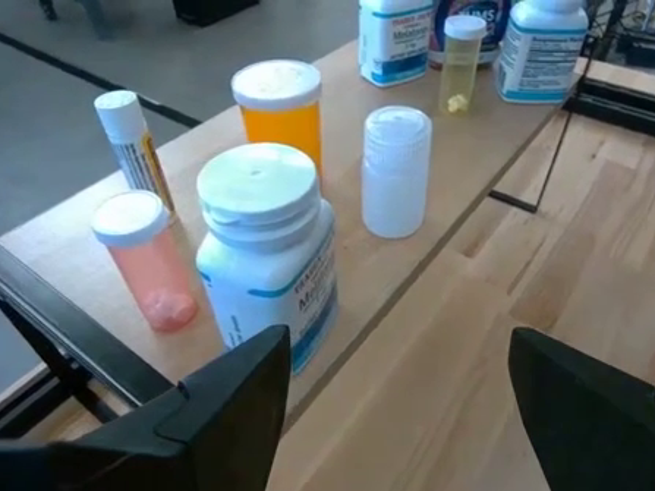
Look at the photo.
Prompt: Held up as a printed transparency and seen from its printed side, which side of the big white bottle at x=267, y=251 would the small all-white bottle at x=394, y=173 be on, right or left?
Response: right

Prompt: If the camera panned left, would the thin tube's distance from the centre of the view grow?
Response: no

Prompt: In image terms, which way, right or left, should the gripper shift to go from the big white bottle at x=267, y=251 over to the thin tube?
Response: left

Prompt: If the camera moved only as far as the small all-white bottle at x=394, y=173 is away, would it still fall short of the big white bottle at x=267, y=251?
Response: no

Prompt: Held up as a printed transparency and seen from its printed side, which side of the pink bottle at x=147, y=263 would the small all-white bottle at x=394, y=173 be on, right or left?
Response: right

